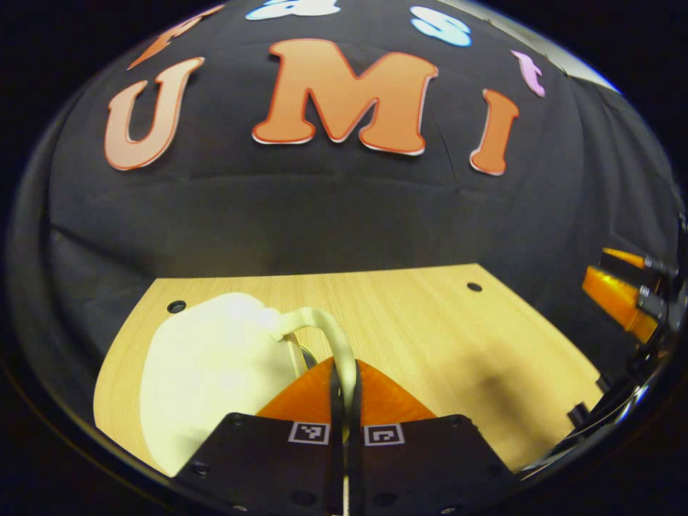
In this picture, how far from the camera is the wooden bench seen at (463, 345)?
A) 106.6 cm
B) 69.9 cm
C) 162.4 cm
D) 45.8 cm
D
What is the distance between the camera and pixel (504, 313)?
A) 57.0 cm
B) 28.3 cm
A
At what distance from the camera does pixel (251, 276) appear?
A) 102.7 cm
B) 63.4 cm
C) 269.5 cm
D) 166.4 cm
B
